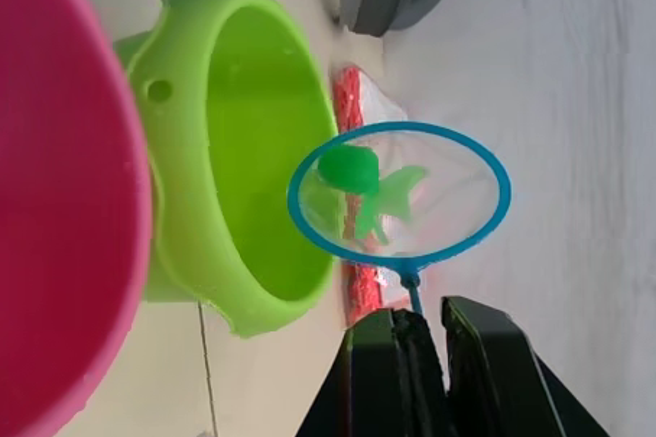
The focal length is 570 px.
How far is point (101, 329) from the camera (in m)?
0.133
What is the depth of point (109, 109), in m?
0.135
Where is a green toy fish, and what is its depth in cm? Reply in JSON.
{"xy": [347, 167], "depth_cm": 18.8}
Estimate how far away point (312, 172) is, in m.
0.183
